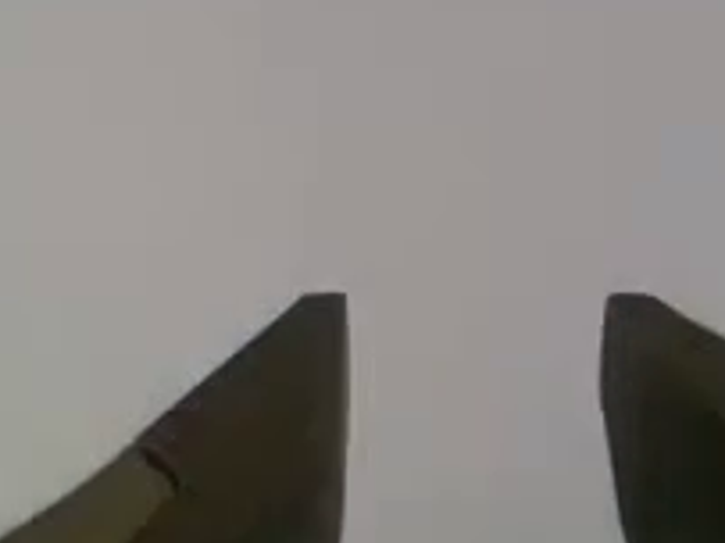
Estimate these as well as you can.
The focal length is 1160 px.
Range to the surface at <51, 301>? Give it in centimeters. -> The camera is 21.7 cm from the surface at <51, 301>.
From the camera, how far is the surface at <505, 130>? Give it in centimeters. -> About 20.0 cm from the camera.
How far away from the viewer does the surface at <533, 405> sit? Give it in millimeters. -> Looks like 192 mm.
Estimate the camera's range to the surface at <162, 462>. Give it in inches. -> Approximately 2.8 in.
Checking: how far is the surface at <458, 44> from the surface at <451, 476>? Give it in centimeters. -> Looks like 7.5 cm.
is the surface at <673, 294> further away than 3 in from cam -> yep
